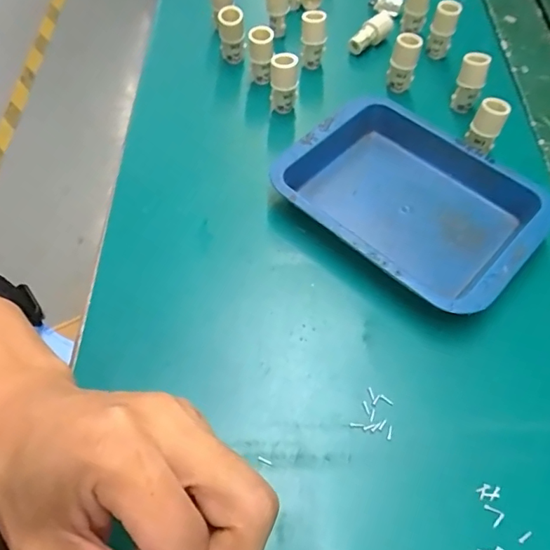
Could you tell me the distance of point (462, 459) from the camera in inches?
9.88

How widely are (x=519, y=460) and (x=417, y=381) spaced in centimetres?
6.1

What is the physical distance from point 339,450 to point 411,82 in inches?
11.53

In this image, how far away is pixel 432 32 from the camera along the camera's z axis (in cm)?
40.6

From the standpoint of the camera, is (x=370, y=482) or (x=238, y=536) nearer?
(x=238, y=536)

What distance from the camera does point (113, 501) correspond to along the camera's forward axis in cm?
14.9

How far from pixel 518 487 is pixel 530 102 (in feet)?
0.962

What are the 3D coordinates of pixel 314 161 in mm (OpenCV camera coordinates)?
(27, -79, 342)

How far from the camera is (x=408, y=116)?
0.346m

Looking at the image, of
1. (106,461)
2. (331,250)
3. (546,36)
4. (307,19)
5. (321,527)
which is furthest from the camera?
(546,36)

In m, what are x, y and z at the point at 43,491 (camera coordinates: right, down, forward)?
(-0.072, 0.068, 0.155)

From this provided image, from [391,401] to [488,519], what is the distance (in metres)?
0.070

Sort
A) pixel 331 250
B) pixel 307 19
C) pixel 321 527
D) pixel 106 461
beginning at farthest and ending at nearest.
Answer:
pixel 307 19 → pixel 331 250 → pixel 321 527 → pixel 106 461

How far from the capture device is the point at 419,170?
36.0cm

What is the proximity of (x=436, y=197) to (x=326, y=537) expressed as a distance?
0.753 ft

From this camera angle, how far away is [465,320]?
27.0cm

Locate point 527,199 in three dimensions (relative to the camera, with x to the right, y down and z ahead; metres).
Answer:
(0.162, -0.048, 0.318)

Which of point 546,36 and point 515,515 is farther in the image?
point 546,36

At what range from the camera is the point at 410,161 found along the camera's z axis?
1.188 ft

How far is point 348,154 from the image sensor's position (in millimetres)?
365

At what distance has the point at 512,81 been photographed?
40.3cm

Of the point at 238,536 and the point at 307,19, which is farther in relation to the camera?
the point at 307,19

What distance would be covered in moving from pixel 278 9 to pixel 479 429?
1.178ft
